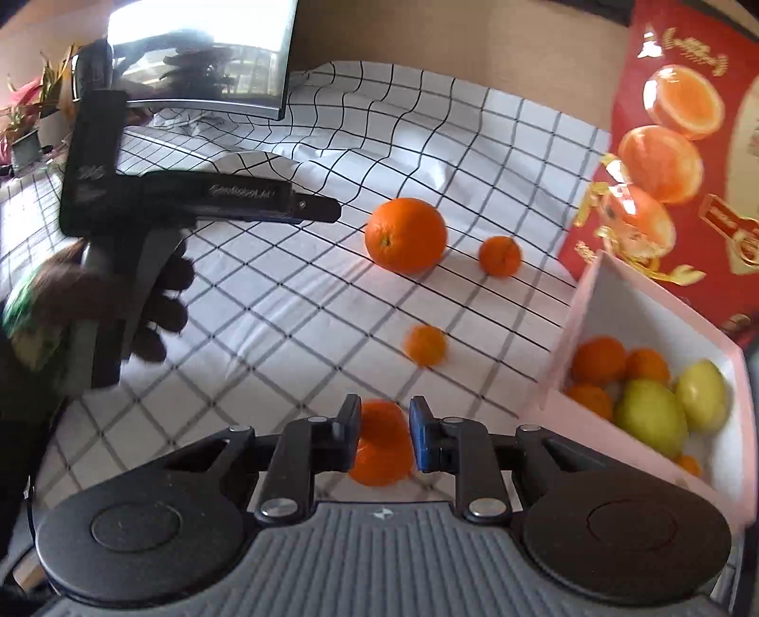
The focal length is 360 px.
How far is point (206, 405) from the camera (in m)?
0.213
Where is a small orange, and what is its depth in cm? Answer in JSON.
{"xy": [499, 256], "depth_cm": 32.8}
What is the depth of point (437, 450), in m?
0.096
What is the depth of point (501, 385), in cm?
25.3
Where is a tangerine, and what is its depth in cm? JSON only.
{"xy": [404, 234], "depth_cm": 28.2}
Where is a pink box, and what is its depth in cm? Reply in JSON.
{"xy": [617, 303], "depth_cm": 29.6}
